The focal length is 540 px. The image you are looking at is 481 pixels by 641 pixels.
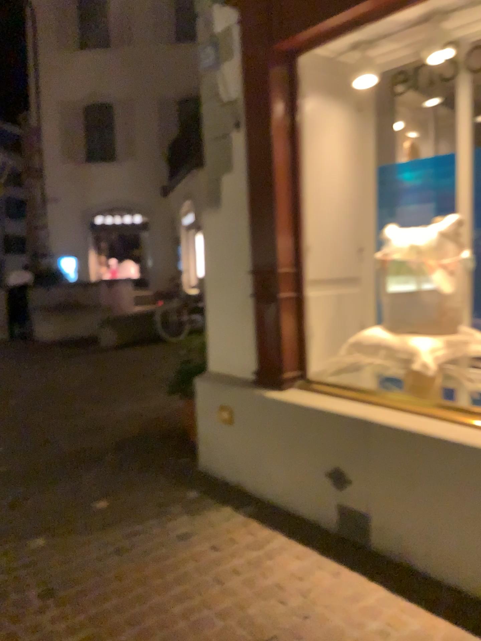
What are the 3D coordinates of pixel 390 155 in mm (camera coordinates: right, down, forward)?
(1191, -1246, 4289)

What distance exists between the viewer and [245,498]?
339cm

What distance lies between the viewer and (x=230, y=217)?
11.6ft

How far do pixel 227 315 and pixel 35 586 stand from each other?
1.91 m

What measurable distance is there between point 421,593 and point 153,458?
231 cm

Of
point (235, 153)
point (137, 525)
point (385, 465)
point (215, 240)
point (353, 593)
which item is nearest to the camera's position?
point (353, 593)

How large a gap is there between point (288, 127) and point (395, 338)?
1481 mm

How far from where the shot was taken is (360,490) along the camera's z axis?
276 cm

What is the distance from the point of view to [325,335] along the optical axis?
148 inches

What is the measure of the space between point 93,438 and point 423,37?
3847 mm

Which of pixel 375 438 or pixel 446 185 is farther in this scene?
pixel 446 185

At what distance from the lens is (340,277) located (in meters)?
3.76

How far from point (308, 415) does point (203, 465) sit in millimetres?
1152

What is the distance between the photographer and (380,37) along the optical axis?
10.5 feet

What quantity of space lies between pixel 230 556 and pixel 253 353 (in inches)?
47.0

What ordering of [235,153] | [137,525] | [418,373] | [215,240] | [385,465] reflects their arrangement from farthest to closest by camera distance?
[215,240] → [235,153] → [137,525] → [418,373] → [385,465]

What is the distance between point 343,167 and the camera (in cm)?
375

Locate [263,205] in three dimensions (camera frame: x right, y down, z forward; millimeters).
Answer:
(144, -661, 3328)

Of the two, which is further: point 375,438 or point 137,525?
point 137,525

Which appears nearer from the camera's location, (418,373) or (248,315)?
(418,373)

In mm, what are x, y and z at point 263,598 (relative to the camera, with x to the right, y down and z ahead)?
(105, 1273, 2432)

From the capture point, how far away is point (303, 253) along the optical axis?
3.56 meters

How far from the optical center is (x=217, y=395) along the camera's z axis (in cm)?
364
